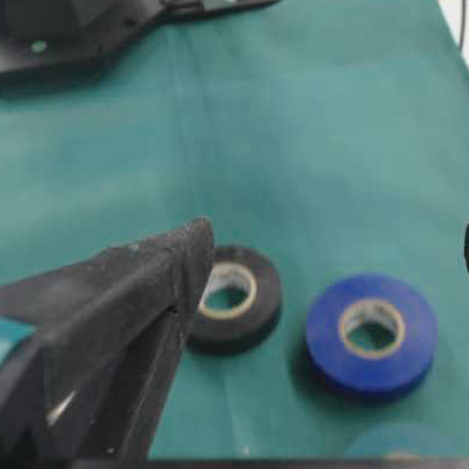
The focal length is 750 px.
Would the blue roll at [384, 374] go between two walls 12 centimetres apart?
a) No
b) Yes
b) Yes
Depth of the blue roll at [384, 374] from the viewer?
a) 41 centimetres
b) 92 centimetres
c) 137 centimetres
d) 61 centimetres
a) 41 centimetres
